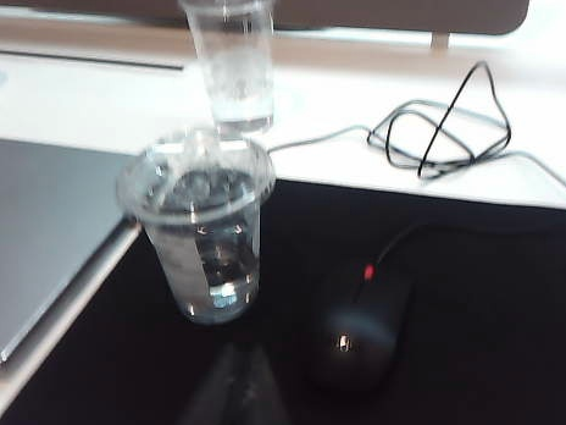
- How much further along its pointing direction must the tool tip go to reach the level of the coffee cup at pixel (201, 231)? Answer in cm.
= 18.7
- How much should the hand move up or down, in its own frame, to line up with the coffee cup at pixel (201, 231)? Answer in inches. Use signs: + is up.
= -4.9
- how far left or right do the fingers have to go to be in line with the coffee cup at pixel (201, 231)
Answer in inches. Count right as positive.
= -2.0
